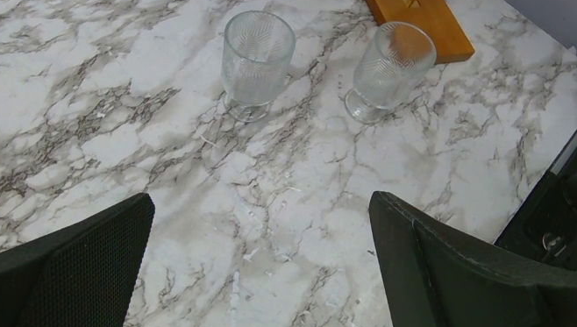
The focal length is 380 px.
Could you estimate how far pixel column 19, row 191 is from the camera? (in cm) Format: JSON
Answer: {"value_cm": 36.0}
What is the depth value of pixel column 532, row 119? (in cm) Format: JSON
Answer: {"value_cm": 54.2}
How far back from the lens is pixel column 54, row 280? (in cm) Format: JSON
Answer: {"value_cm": 8.3}
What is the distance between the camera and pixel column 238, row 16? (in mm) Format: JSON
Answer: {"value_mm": 359}
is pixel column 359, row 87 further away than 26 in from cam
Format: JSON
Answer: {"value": false}
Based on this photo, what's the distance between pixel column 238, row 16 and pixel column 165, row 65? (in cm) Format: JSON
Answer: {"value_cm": 14.2}
